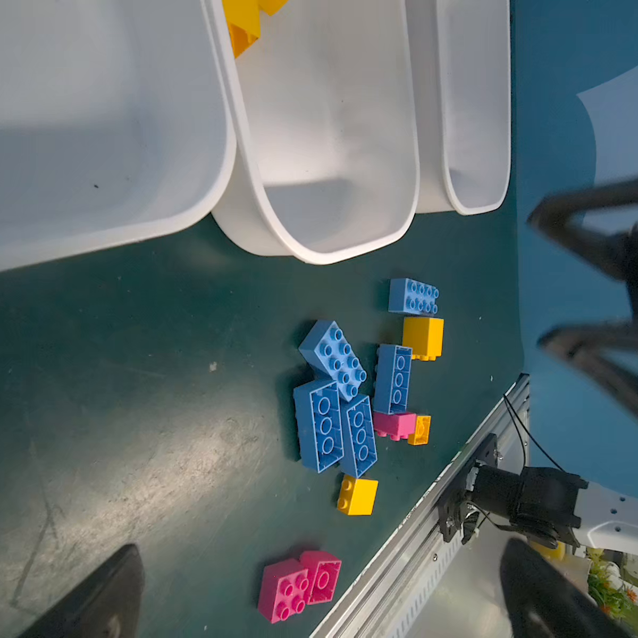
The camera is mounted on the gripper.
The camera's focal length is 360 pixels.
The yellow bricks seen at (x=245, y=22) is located 234 mm from the end effector's fingertips.
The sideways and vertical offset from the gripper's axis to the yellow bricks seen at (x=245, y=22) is 36 mm left and 147 mm up.
